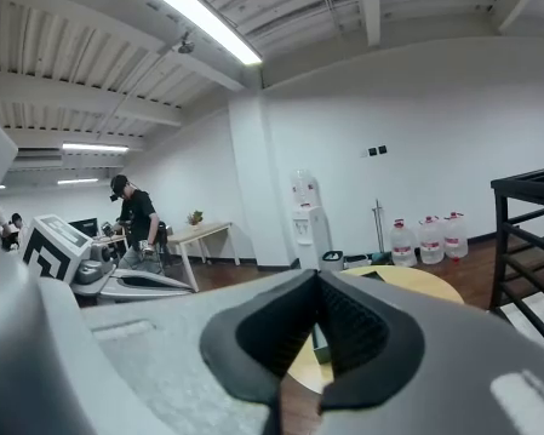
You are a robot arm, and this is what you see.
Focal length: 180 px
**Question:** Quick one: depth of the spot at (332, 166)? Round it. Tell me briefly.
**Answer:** Around 6 ft.

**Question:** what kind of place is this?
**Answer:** It's an indoor workspace with white walls, a wood-look floor and exposed ceiling beams.

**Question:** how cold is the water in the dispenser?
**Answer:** Can't tell the water's temperature from a photo.

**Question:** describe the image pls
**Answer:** A wide-angle gripper view of a white-walled room, with dark gripper fingers over a round light-colored table, a water dispenser and big water bottles by the wall, and a person in dark clothes standing on the left.

